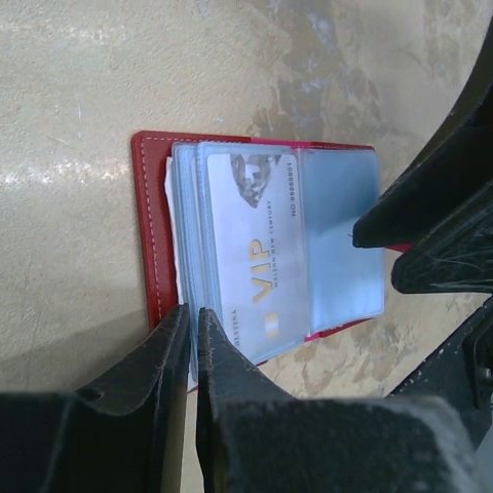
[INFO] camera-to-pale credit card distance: 17.0 centimeters
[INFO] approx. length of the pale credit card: 8.8 centimeters
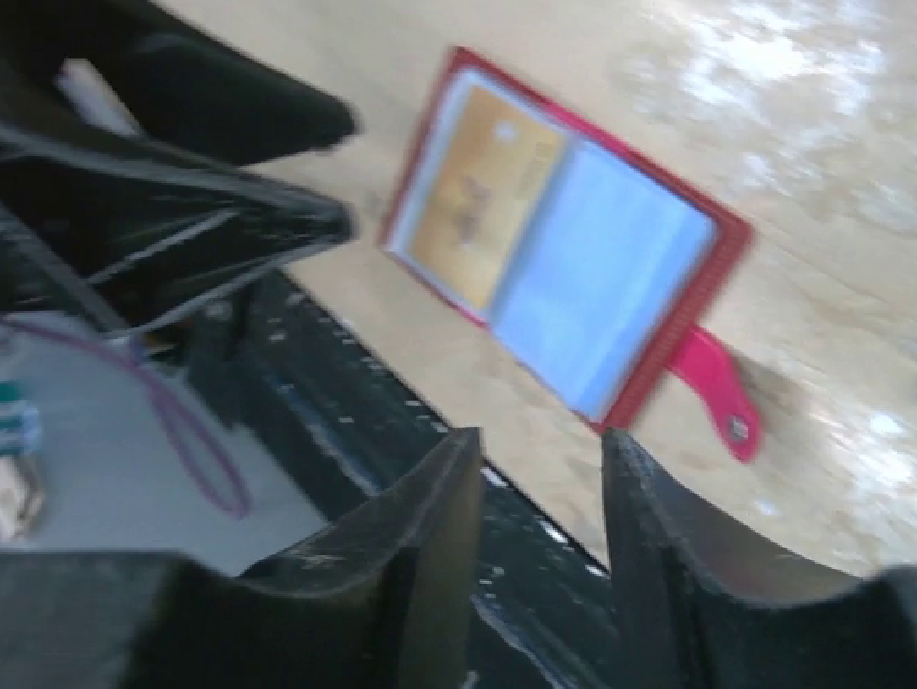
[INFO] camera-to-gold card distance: 28.4 centimeters
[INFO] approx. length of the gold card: 8.7 centimeters
